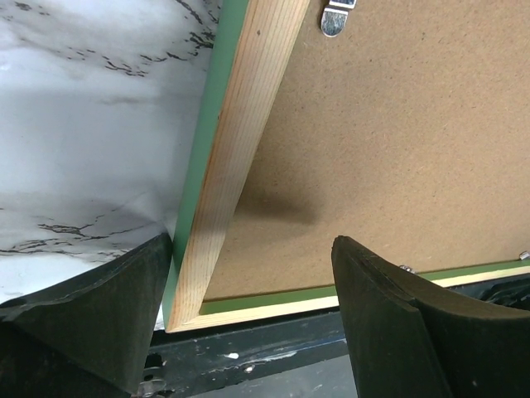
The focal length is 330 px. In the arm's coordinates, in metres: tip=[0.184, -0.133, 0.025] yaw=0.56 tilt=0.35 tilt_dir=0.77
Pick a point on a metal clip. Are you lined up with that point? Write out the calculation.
Metal clip: at (335, 12)
Going straight down, the gripper lands at: (248, 231)
Offset right in the image: about 0.033 m
Offset up in the image: about 0.090 m
Image right, in the arm's axes = (cos(yaw), sin(yaw)) = (cos(0.56), sin(0.56)) = (0.847, 0.531)
Image up, in the arm's axes = (-sin(yaw), cos(yaw)) = (-0.531, 0.847)
Move = offset right * image right + offset up * image up = 0.033 * (0.847, 0.531) + 0.090 * (-0.531, 0.847) = (-0.020, 0.094) m
New position = tip + move = (0.184, -0.133) + (-0.020, 0.094) = (0.164, -0.039) m
Length of the move = sqrt((-0.020)^2 + 0.094^2) = 0.096 m
Lined up (within 0.02 m)? 0.096 >= 0.02, so no
